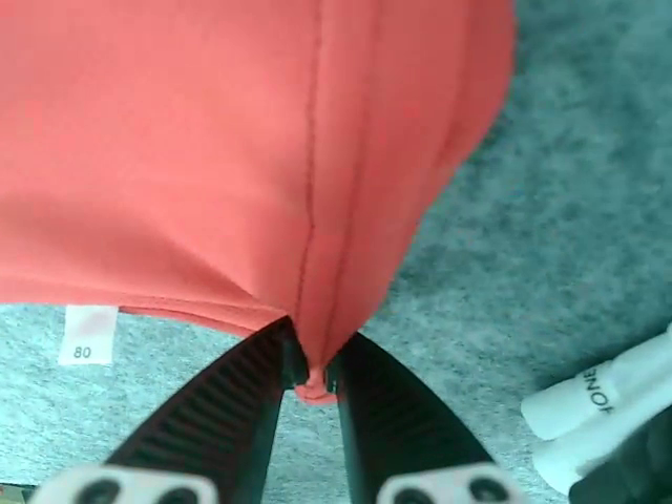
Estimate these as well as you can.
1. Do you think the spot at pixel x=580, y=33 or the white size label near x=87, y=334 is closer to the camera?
the spot at pixel x=580, y=33
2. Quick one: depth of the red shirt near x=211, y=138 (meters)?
0.088 m
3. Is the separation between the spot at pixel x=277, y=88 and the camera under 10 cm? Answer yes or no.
yes
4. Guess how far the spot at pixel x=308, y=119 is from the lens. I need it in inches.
3.2 in
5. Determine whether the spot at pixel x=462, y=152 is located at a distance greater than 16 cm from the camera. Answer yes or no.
no
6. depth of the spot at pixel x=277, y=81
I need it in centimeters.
7.7 cm
